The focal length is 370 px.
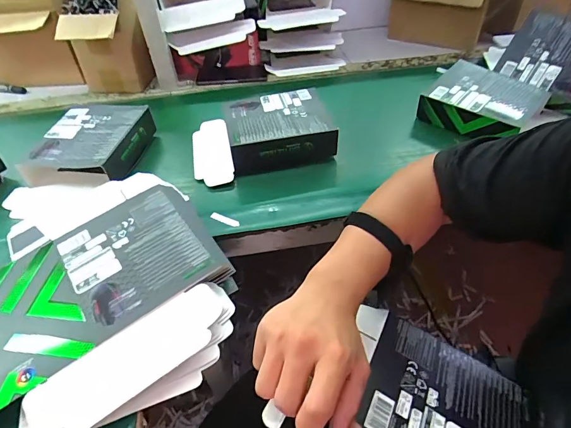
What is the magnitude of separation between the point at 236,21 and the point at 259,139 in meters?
0.39

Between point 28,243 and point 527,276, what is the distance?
135.9cm

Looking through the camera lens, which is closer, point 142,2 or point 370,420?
point 370,420

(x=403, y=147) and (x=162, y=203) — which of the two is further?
(x=403, y=147)

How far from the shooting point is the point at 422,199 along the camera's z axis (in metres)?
0.43

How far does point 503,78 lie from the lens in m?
0.73

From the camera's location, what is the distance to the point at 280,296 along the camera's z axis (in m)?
1.40

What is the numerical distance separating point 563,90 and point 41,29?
1.05 metres

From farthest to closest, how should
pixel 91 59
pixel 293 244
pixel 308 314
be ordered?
pixel 91 59, pixel 293 244, pixel 308 314

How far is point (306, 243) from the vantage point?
58.3cm

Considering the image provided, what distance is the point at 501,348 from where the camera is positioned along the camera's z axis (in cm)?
121.4

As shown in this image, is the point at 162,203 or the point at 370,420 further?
the point at 162,203

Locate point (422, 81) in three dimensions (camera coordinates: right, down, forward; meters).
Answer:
(0.334, -0.323, 0.905)

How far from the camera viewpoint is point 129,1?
0.72 m

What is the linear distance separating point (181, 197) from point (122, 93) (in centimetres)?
43.8

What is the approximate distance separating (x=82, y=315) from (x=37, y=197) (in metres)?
0.30

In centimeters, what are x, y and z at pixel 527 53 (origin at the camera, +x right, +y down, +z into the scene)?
(48.0, -31.8, 73.7)

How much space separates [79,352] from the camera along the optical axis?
1.287 feet

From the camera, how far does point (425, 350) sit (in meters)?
0.42

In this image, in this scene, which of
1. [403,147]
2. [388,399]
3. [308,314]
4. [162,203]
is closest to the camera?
[308,314]

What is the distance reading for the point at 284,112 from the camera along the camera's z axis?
26.60 inches

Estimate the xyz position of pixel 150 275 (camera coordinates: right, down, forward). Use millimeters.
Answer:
(-162, 74, 445)

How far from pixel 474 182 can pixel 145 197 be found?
0.42 metres
